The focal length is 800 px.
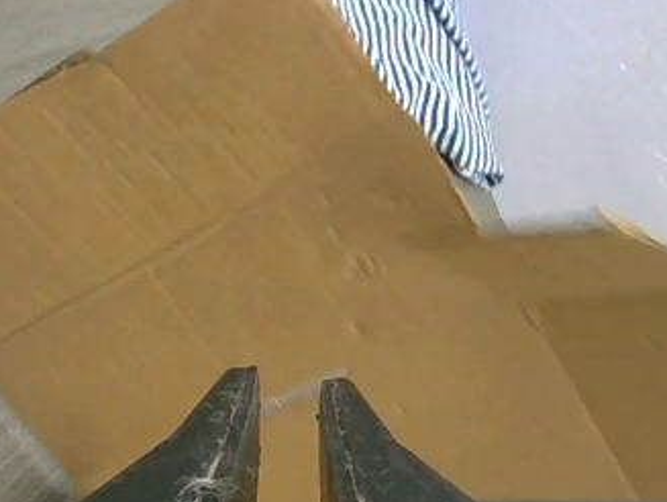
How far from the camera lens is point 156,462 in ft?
0.316

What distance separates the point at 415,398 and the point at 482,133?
0.468 metres

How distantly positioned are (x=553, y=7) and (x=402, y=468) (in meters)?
0.679

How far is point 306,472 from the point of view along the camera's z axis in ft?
1.201

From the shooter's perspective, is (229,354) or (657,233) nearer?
(229,354)

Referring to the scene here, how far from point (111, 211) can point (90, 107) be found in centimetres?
3.0

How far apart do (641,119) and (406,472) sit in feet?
2.244

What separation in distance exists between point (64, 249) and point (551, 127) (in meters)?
0.599

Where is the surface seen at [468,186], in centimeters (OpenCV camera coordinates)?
(11.2, -5.3, 67.8)

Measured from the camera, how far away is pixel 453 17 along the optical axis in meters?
0.652

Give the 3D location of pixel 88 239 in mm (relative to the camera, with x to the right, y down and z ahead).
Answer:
(-70, -3, 225)

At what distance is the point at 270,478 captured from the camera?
0.368 meters

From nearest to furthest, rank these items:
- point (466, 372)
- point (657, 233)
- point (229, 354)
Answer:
point (466, 372), point (229, 354), point (657, 233)

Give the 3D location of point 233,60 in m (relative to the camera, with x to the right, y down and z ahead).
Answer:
(-0.024, -0.044, 0.188)

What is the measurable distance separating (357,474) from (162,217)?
0.137m

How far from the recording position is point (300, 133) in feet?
0.644

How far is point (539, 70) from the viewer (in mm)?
733

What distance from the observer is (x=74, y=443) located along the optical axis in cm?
28.4

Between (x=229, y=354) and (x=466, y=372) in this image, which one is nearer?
(x=466, y=372)

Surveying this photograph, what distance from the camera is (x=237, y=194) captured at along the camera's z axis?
207mm

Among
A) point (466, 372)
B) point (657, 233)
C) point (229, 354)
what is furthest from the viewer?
point (657, 233)

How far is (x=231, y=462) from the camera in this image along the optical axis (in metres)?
0.098
